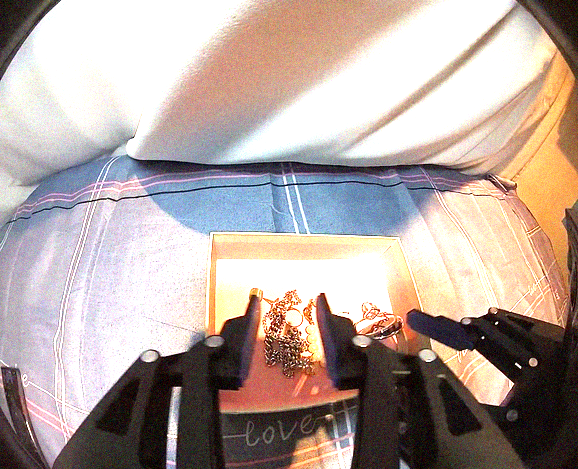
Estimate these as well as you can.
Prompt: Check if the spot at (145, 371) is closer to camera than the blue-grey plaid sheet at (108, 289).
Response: yes

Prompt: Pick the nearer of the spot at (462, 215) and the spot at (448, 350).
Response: the spot at (448, 350)

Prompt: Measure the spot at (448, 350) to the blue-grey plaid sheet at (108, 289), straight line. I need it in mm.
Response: 403 mm

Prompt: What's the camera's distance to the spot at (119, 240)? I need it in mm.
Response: 214 mm

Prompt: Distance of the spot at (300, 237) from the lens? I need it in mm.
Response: 205 mm

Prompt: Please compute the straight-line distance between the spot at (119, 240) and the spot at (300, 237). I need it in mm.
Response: 220 mm

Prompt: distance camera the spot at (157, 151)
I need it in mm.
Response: 205 mm

